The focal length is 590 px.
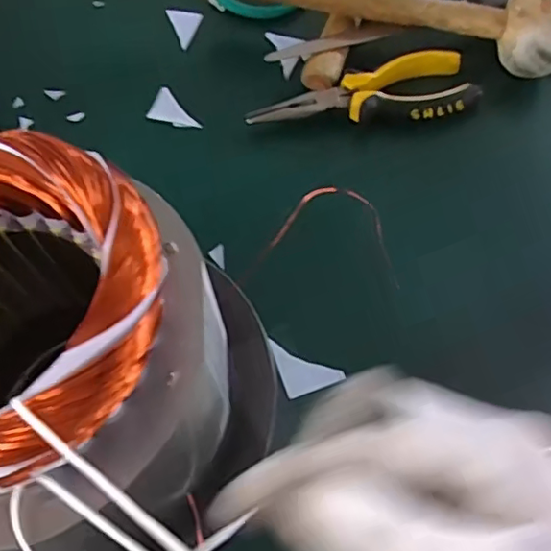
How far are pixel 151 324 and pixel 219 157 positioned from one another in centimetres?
24.5

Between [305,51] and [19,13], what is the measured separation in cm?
25.2

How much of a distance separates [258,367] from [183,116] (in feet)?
0.654

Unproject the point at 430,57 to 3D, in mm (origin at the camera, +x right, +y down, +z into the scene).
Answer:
(108, -152, 411)

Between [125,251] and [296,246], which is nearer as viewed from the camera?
[125,251]

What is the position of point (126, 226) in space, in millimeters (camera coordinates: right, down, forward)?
(-49, -16, 195)

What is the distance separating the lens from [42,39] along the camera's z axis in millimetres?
478

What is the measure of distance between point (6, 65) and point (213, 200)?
20.7cm

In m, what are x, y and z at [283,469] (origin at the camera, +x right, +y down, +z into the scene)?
(0.002, 0.058, 0.178)

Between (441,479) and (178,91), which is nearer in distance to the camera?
(441,479)

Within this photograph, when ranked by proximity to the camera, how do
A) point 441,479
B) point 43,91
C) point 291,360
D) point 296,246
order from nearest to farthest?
point 441,479 → point 291,360 → point 296,246 → point 43,91

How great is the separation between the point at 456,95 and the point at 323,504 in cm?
30.8

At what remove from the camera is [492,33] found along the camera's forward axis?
1.353 ft

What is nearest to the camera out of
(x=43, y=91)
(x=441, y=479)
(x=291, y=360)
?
(x=441, y=479)

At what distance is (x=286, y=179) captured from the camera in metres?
0.418

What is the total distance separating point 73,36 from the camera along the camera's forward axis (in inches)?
18.77

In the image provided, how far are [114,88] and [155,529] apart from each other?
363 mm

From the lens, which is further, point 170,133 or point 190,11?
point 190,11

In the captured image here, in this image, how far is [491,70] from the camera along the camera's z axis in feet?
1.421

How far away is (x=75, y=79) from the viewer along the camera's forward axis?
0.452 m

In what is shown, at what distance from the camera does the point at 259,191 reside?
415mm

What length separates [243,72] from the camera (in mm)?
437

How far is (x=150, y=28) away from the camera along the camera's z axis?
47.6cm
